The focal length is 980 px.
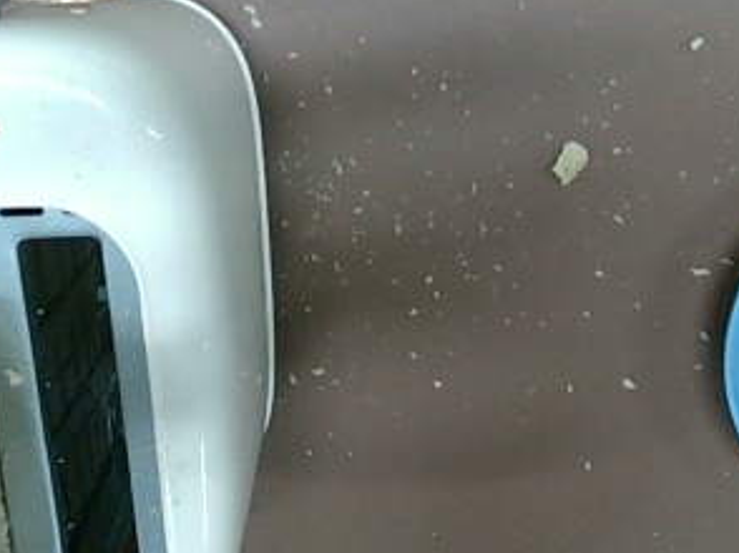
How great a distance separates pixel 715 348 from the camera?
1.563ft

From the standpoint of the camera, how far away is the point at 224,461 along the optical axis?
319 mm

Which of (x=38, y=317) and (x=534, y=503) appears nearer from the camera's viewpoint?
(x=38, y=317)

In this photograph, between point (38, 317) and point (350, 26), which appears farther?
point (350, 26)

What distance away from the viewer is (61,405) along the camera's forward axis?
0.319m

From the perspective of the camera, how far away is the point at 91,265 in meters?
0.330

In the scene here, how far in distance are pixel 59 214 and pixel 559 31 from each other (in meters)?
0.241

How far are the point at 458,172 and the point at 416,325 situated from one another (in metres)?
0.077

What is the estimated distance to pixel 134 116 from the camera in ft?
0.899

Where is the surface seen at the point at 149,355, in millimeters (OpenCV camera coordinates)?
(-66, 23, 291)

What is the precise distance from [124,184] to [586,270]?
254mm

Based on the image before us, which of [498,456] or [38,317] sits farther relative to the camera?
[498,456]

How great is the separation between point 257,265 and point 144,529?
121 mm

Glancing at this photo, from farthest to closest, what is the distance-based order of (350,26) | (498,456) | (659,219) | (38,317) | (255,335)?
(498,456)
(659,219)
(350,26)
(255,335)
(38,317)

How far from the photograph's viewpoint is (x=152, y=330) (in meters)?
0.289

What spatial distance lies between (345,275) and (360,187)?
0.142ft

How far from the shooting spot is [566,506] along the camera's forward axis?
504 millimetres

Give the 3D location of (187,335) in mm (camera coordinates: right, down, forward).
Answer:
(-55, 17, 293)

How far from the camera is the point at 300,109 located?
43.1 centimetres

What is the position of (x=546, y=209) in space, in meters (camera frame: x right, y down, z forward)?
(0.081, -0.031, 0.450)

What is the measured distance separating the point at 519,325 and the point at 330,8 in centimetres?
17.3

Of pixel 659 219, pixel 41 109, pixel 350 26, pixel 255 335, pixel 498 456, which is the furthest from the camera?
pixel 498 456

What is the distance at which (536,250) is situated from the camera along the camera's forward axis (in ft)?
1.498
